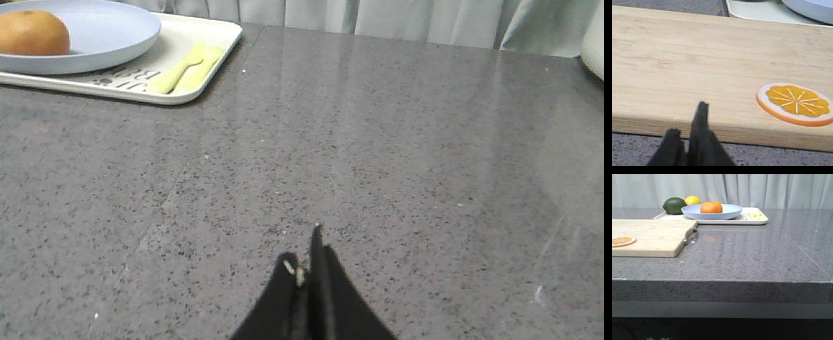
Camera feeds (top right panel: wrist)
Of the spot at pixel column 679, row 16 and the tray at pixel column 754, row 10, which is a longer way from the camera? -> the tray at pixel column 754, row 10
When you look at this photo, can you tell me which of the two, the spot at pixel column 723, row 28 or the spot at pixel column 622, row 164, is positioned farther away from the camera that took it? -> the spot at pixel column 723, row 28
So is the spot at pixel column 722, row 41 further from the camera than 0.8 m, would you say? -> no
